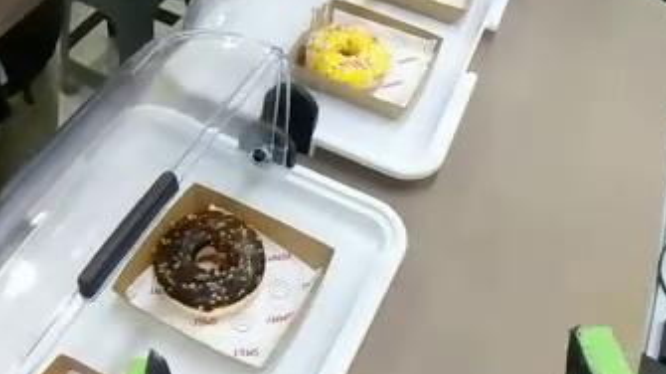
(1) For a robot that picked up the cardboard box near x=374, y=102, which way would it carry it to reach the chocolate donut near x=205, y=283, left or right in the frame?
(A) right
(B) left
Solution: B
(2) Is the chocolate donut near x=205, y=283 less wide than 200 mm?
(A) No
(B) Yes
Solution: B
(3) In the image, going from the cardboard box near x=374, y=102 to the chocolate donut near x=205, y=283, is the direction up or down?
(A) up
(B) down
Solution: B
